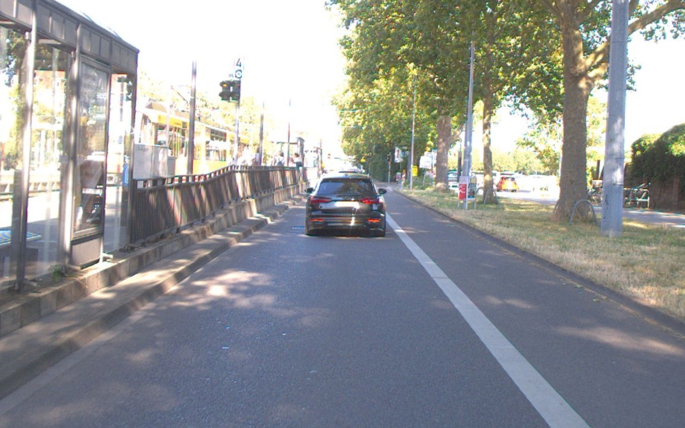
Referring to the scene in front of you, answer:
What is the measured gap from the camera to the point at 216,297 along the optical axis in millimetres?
11162

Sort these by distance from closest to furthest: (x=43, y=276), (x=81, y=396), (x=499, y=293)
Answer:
(x=81, y=396) → (x=43, y=276) → (x=499, y=293)

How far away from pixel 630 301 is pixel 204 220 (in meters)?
10.3

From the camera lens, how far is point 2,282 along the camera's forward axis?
872cm

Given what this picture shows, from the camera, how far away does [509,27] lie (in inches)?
1565

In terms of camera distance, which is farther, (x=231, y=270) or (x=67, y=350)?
(x=231, y=270)

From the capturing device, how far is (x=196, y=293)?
11.5 m

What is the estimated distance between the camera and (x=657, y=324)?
951 centimetres

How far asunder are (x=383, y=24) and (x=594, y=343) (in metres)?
34.7

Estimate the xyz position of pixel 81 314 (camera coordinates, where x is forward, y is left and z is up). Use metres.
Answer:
(8.85, 2.39, -0.87)

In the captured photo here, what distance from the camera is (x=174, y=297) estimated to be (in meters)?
11.1

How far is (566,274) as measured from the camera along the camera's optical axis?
14.1m

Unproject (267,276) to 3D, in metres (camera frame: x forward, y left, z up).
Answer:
(13.47, 1.05, -0.83)

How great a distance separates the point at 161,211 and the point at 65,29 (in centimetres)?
567

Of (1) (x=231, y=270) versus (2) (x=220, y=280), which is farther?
(1) (x=231, y=270)

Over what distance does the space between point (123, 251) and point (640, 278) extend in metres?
6.86

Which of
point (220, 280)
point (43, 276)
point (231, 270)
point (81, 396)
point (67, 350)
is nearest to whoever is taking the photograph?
point (81, 396)

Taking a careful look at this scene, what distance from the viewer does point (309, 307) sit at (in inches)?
411

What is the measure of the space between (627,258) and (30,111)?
10333 mm

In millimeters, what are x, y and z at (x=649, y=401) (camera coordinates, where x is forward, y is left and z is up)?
(6408, -2067, -1205)

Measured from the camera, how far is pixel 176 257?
14.3 metres

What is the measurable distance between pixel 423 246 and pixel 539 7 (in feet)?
50.6

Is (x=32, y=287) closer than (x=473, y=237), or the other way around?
(x=32, y=287)
